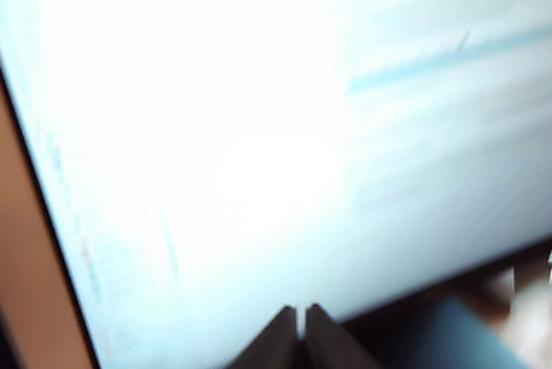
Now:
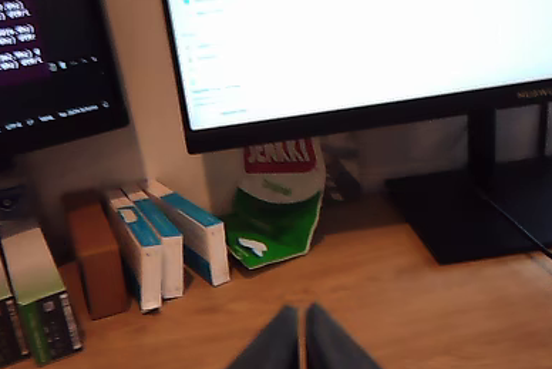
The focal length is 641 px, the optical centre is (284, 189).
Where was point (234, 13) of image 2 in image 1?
[152, 294]
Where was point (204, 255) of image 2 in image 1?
out of view
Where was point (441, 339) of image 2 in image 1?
out of view
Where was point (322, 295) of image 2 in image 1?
out of view
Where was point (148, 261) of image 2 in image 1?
out of view
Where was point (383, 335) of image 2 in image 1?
out of view
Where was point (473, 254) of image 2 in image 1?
out of view
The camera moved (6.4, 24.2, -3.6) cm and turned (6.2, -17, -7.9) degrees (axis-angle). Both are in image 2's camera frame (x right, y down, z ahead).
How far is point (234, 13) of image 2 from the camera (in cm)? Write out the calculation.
Same point in image 1: (152, 294)
Lens distortion: small
With the camera's turn undone = (152, 294) rotated by (-6.2, 17, 7.9) degrees = (325, 358)
Parallax in y = 358 - 13 = 345 px
Pixels from centre = 358 - 189 = 169 px
Depth = (focal length * move down - pixels from centre * move ahead) / parallax = (641 * 24.2 - 169 * (-3.6)) / 345 = (15512.2 - (-608.4)) / 345 = 16120.6 / 345 = 46.7 cm
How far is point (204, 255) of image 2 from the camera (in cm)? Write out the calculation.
Same point in image 1: out of view, so can't triangulate
Depth ≈ 51.0 cm
